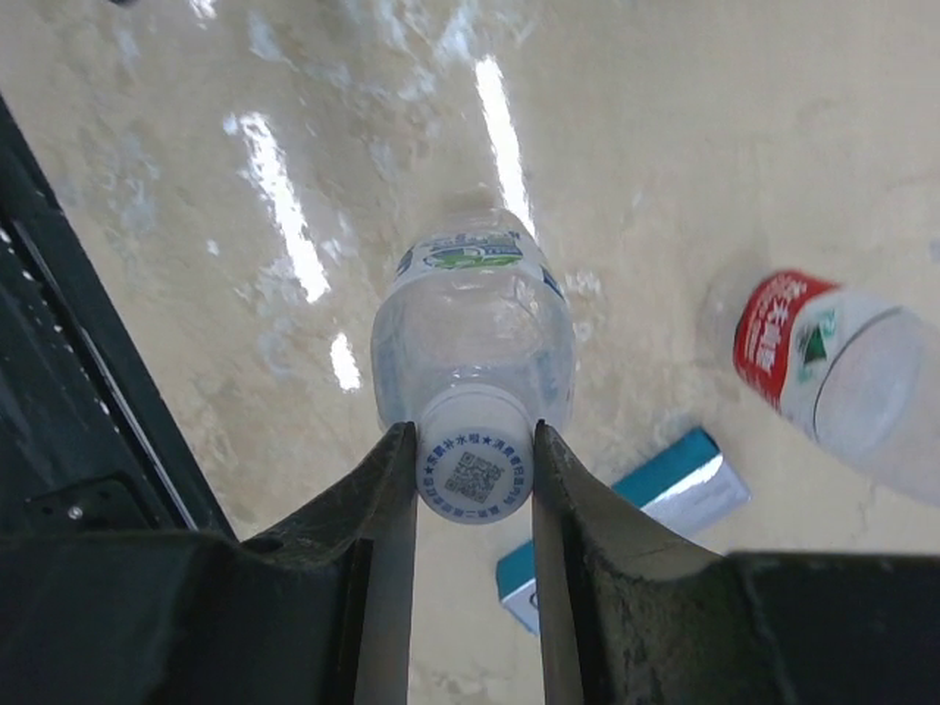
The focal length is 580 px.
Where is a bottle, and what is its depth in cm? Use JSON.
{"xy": [472, 331], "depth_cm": 17.1}
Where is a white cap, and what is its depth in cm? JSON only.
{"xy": [475, 470], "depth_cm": 13.9}
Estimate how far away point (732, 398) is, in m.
0.412
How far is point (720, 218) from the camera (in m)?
0.361
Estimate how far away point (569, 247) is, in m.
0.359
